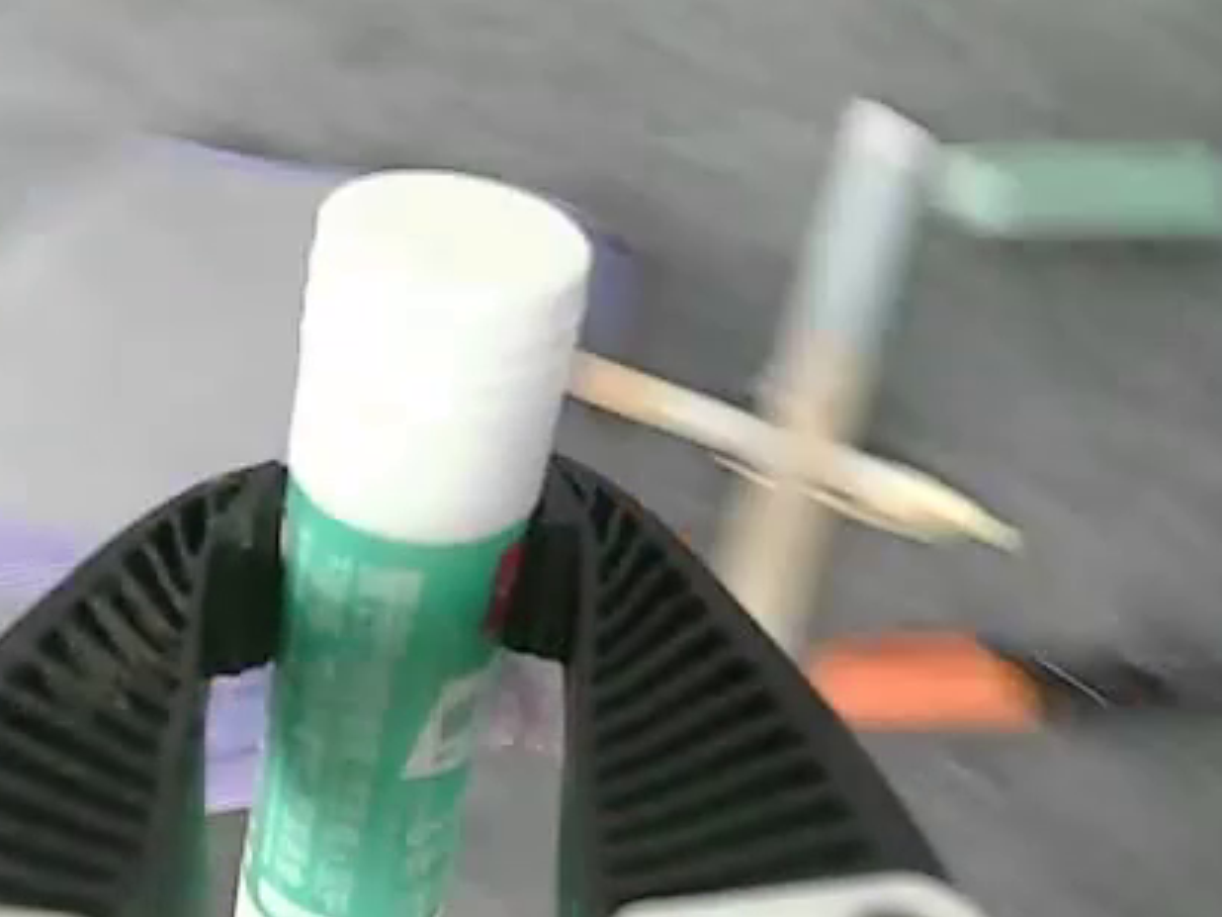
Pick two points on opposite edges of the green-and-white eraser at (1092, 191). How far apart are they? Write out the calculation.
Real span ≈ 2.4 cm
Opposite edges: (1092, 143), (1092, 238)
Apparent span = 238 - 143 = 95 px
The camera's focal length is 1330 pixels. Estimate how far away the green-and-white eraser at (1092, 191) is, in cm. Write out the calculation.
Distance from the camera = focal length × real span / apparent span = 1330 × 2.4 / 95 = 33.6 cm
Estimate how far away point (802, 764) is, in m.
0.088
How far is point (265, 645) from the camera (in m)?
0.118
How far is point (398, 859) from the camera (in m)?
0.123
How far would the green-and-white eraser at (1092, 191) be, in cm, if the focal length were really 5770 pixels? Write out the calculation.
Distance from the camera = focal length × real span / apparent span = 5770 × 2.4 / 95 = 145.8 cm
